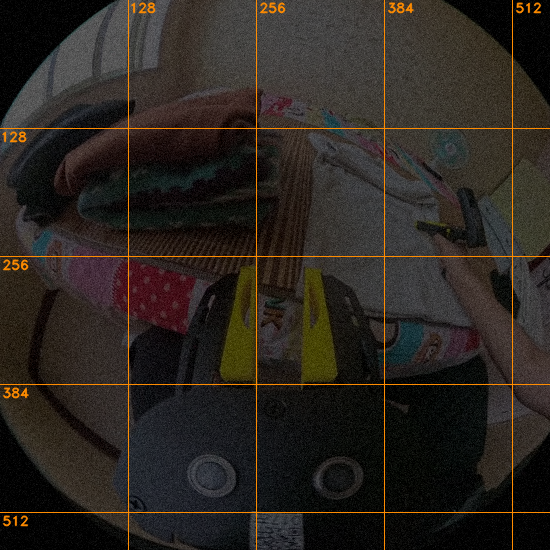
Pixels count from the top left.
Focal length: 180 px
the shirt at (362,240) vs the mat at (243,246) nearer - the mat
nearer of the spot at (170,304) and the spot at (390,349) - the spot at (170,304)
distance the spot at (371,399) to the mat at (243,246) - 0.22 metres
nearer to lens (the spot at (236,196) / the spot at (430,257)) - the spot at (236,196)
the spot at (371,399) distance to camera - 0.05 metres
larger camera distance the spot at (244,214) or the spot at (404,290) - the spot at (404,290)
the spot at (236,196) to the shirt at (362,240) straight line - 0.23 metres
